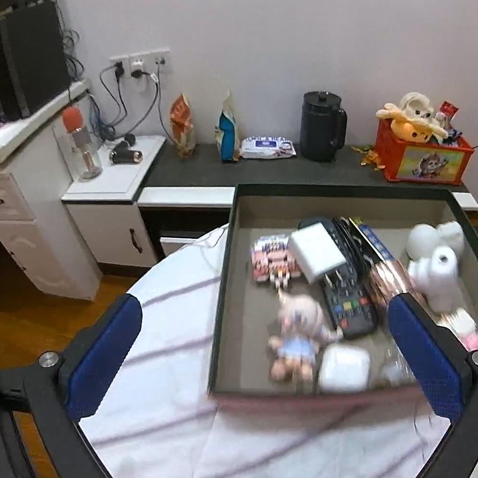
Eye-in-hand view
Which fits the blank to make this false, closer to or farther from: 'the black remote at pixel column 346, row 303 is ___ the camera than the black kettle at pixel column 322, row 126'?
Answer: farther from
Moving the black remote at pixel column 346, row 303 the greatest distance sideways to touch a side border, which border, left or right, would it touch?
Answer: left
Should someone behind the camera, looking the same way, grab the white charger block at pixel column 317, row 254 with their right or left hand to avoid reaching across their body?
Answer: right
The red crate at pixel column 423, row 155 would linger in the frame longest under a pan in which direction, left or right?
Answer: right
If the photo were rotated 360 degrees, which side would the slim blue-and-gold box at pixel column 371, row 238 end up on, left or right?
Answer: right
